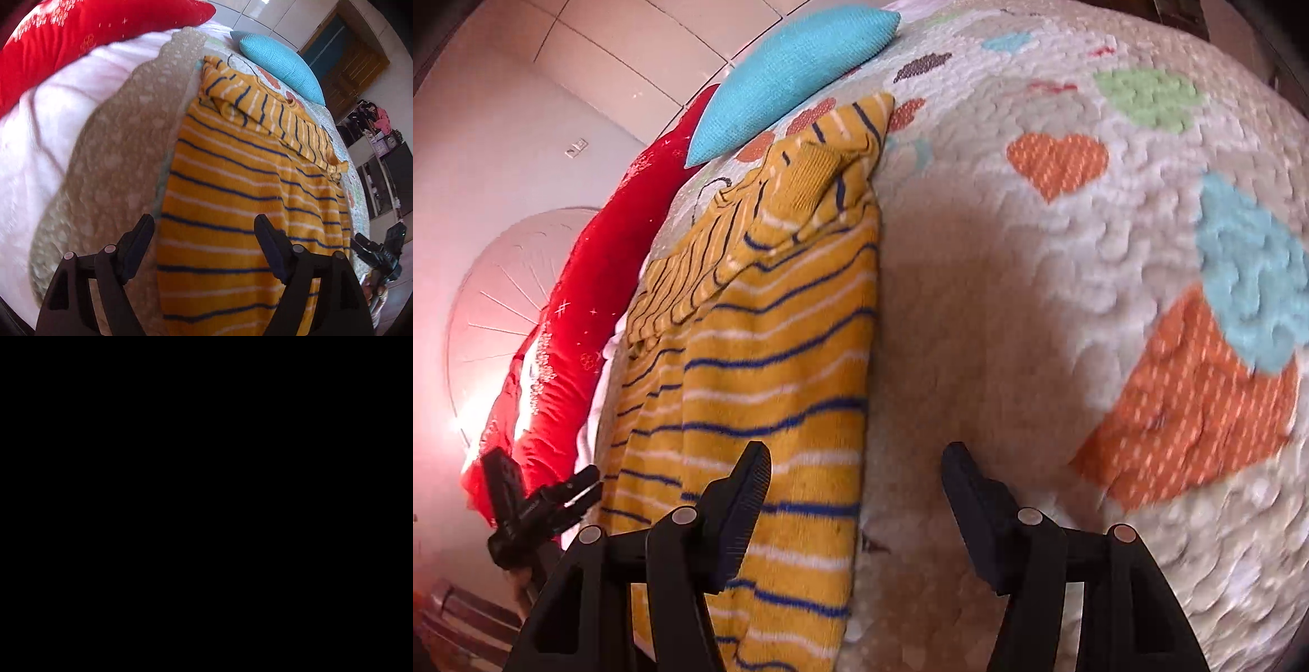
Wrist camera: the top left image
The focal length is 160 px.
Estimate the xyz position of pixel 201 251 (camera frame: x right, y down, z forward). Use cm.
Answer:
(-0.3, 6.4, 11.9)

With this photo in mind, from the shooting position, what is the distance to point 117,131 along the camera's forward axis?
5.86 inches

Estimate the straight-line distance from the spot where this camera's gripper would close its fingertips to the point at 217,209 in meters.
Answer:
0.018

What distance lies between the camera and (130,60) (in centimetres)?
21.7

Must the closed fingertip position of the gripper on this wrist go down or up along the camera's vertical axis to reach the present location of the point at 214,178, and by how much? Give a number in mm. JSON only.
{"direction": "up", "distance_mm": 29}

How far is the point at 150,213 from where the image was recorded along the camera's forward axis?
13.0 centimetres

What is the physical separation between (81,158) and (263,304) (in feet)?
0.738

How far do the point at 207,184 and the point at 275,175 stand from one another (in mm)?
97

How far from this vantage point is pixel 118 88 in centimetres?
18.2

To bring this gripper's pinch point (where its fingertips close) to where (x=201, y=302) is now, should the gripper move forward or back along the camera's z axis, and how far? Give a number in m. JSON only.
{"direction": "back", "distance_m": 0.036}

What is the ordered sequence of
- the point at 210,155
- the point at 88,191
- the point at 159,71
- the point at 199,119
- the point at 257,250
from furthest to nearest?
the point at 159,71
the point at 199,119
the point at 210,155
the point at 257,250
the point at 88,191

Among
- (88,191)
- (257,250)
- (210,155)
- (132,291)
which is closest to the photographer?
(132,291)

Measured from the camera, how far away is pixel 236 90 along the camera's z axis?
0.763 feet

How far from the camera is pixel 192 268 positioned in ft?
0.357

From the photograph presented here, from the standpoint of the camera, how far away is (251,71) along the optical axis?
396 mm

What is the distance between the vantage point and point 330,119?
1.976ft

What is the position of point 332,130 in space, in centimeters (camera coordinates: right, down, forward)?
(56.2, -18.8, 50.8)

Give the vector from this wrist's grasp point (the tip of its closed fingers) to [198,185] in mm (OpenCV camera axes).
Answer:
(-5, -24, 18)

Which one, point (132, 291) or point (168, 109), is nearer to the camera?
point (132, 291)

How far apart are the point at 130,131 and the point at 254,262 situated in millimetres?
186

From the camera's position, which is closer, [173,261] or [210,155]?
[173,261]

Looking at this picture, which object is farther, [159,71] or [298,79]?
[298,79]

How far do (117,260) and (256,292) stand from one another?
0.126m

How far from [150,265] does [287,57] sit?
67.6 centimetres

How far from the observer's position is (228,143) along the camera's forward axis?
19.3cm

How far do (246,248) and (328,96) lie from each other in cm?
323.0

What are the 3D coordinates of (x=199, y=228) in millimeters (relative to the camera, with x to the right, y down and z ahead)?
(-4, 47, 128)
